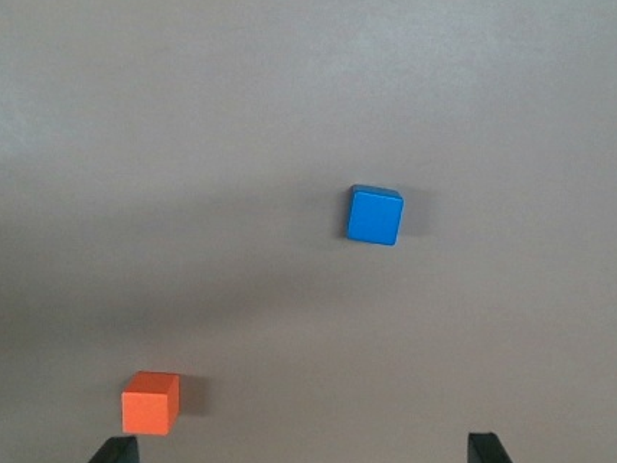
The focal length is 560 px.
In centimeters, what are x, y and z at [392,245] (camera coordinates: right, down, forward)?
(9.3, 1.6, 60.6)

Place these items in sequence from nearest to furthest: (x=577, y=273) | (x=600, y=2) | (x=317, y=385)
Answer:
1. (x=600, y=2)
2. (x=577, y=273)
3. (x=317, y=385)

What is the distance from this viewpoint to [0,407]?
67.9 cm

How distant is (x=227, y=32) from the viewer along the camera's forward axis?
56.9cm

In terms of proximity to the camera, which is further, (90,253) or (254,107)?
(90,253)

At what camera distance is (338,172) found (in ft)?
1.947

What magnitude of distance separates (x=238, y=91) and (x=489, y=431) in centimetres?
48.5

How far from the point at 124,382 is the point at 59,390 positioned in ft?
0.259

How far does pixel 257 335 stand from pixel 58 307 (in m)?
0.228

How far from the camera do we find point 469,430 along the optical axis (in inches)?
25.68

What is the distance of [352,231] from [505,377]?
26.2 centimetres

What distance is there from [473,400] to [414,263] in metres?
0.184

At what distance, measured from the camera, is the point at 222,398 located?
660 mm

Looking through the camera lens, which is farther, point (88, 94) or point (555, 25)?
point (88, 94)

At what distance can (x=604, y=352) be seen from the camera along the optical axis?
621 mm

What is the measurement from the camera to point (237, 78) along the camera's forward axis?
0.578 m

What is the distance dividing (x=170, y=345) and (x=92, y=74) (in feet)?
1.002

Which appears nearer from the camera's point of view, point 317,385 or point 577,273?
point 577,273

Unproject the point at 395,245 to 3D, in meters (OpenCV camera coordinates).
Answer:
(0.096, 0.016, 0.607)

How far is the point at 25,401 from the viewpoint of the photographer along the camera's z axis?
676 mm

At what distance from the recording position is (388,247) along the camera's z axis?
60.8 centimetres

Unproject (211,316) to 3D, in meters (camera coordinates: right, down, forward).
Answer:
(-0.109, 0.096, 0.637)

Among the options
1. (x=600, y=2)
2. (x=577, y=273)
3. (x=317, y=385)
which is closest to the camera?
(x=600, y=2)
